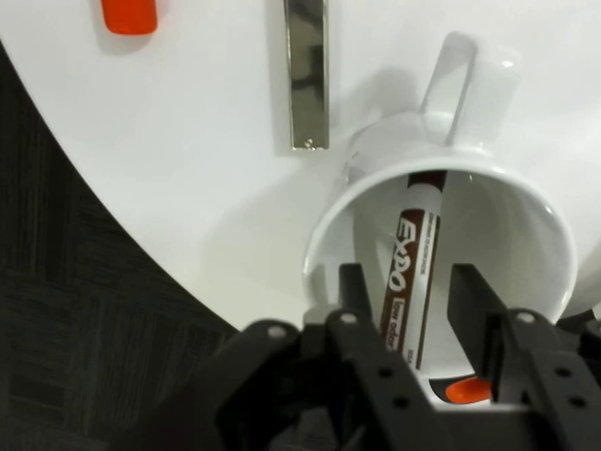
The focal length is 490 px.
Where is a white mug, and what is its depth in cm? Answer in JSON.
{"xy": [503, 226], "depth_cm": 21.5}
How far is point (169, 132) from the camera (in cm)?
24.1
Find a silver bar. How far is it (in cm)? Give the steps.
Location: (304, 115)
Edges: (289, 75), (327, 74)
Size in the image = √((327 − 289)² + (75 − 74)²) = 38 px
True size ≈ 1.6 cm
Depth = focal length × true size ÷ size in the image = 490 × 1.6 ÷ 38 = 20.6 cm
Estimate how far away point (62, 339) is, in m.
1.350
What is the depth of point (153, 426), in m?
0.088
